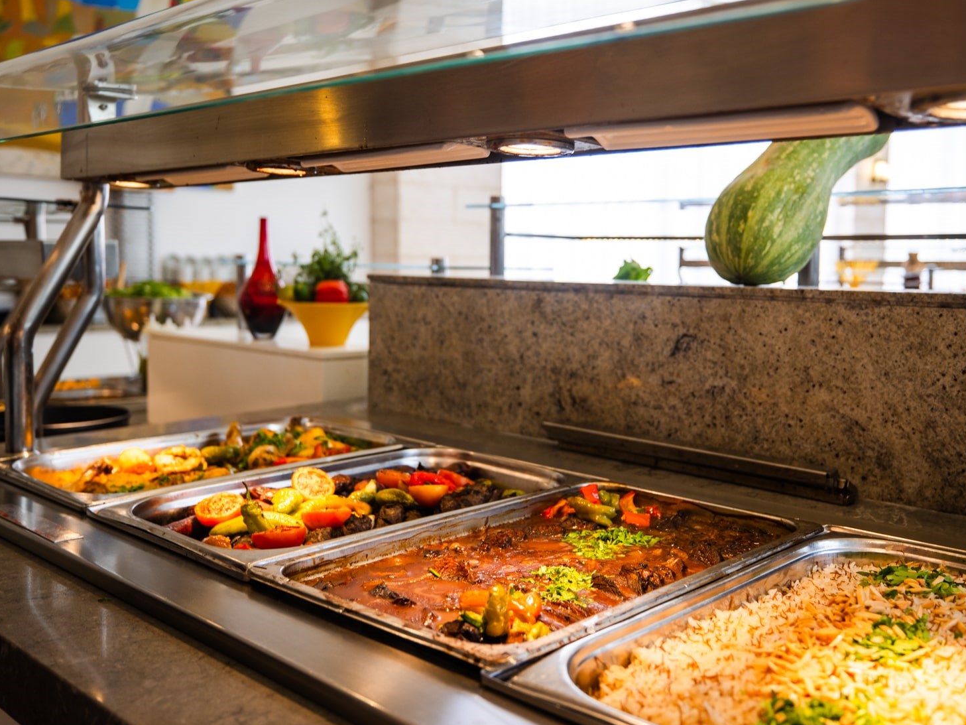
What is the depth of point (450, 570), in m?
1.187
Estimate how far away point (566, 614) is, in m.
1.031
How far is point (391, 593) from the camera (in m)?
1.094
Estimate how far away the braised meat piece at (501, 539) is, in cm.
133.2
